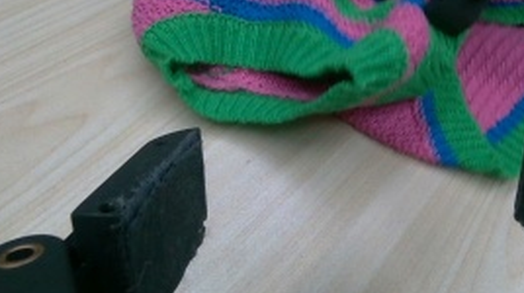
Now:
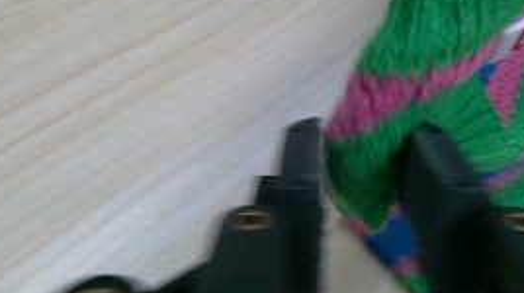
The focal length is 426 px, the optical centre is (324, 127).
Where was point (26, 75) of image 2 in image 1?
out of view
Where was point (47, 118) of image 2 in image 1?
out of view
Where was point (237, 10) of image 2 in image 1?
out of view
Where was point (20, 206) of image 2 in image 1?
out of view
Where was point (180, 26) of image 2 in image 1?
out of view
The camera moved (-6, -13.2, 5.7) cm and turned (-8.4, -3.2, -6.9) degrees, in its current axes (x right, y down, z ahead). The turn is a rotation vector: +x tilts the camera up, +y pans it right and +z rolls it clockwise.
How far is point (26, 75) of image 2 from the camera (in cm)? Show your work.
Match in image 1: out of view, so can't triangulate
Depth ≈ 16.8 cm
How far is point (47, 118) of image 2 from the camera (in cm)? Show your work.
Match in image 1: out of view, so can't triangulate
Depth ≈ 16.1 cm
